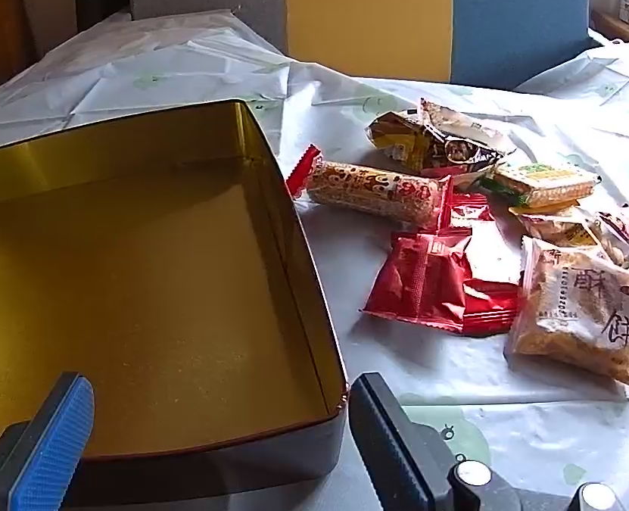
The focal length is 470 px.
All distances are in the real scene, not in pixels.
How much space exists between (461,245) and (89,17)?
1146mm

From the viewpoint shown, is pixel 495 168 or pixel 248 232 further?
pixel 495 168

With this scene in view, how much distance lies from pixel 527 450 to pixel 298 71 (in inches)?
17.95

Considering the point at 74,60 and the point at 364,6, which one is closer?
the point at 74,60

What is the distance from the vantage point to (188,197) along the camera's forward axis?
0.326 m

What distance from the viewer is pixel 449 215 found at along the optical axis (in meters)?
0.287

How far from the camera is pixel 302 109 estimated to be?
17.23 inches

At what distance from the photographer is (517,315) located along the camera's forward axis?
0.239 meters

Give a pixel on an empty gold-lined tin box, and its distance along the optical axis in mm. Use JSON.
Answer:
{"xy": [107, 284], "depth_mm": 261}

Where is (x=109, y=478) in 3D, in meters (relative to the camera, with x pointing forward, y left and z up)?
(0.140, 0.069, -0.080)

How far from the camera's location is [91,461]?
0.420ft

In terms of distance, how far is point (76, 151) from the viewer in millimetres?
325

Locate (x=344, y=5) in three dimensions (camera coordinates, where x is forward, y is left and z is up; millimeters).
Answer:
(908, -85, 535)

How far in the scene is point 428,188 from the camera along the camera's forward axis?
286 mm

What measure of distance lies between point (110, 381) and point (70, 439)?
13.3cm

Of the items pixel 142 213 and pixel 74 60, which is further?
pixel 74 60

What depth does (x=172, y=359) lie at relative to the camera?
0.223 meters

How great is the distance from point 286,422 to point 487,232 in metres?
0.180
